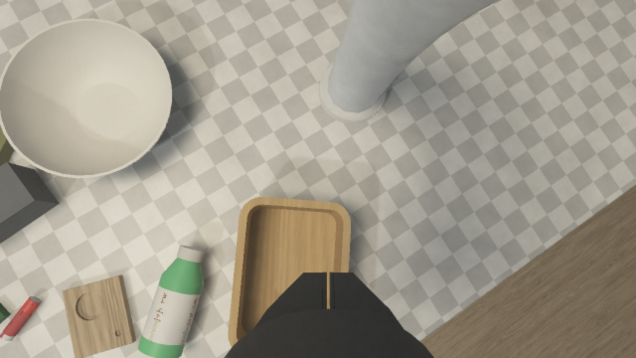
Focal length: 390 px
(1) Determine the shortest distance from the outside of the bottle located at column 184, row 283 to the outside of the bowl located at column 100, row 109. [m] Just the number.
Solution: 0.11
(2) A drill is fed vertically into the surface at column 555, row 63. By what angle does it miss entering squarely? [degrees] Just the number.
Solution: 0
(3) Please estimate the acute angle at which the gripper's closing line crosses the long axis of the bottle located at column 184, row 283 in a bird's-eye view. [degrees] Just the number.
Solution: 75
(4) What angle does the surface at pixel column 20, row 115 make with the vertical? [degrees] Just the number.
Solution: 27
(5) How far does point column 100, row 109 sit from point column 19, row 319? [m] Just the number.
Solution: 0.26
